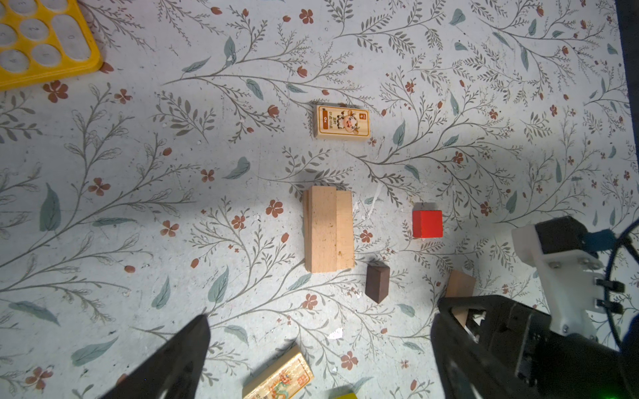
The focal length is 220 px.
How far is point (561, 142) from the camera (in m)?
0.352
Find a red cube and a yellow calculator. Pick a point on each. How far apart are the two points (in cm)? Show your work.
Red cube: at (427, 219), depth ≈ 25.7 cm
Yellow calculator: at (63, 38), depth ≈ 17.7 cm
Offset across the image ≈ 35.5 cm
Depth offset = 25.7 − 17.7 = 8.0 cm
Total distance = √(offset across the image² + depth offset²) = √(35.5² + 8.0²) = 36.4 cm
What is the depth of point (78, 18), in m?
0.181
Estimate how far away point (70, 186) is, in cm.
18.2
